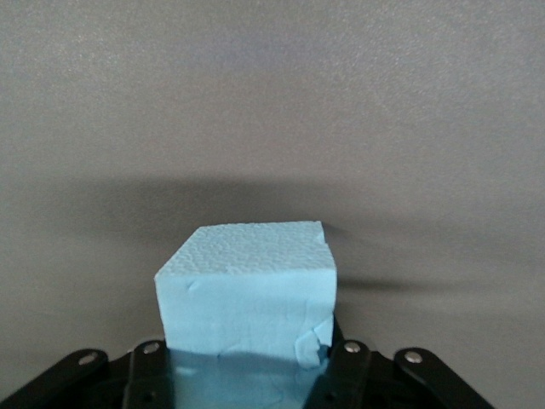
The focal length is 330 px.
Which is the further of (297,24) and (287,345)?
(297,24)

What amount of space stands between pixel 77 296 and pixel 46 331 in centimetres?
3.2

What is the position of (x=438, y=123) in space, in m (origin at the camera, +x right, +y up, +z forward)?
(0.072, 0.036, 0.144)

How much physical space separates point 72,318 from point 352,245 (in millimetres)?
159

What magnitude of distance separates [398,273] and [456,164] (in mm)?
57

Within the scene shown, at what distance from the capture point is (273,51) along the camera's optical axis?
0.471ft

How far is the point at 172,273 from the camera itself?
10.3 centimetres

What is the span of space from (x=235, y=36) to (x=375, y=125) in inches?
2.87

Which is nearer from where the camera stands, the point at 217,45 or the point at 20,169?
the point at 217,45

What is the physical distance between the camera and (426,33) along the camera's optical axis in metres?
0.137

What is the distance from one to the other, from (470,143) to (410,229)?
0.150 feet

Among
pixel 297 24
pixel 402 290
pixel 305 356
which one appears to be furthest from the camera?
pixel 402 290

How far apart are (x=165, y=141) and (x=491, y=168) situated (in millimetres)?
150

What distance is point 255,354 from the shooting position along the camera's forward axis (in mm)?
111

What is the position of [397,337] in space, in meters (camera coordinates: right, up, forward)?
(0.062, -0.067, 0.167)

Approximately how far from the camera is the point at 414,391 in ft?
0.316

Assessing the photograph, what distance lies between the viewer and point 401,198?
5.99 inches

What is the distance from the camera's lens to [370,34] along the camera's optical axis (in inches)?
5.46

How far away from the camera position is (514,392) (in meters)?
0.167

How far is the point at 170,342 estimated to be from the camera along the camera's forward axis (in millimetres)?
108

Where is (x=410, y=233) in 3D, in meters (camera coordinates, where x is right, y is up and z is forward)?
(0.064, -0.013, 0.155)

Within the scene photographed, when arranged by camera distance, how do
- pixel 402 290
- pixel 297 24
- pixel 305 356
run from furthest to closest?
pixel 402 290 → pixel 297 24 → pixel 305 356
